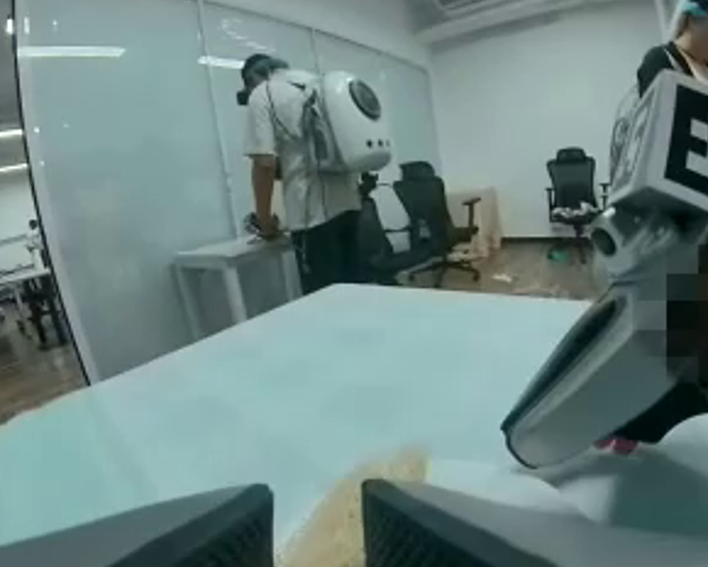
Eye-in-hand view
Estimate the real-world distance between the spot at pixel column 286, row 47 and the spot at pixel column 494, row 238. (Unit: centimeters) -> Approx. 302.3 centimeters
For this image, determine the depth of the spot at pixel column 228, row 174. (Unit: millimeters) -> Approx. 2124 millimeters
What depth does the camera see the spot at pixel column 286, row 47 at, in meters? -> Approx. 2.436 meters
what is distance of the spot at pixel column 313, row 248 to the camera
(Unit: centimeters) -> Approx. 164.1 centimeters
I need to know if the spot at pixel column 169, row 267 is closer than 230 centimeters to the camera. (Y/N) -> Y
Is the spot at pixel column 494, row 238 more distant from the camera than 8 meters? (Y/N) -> N
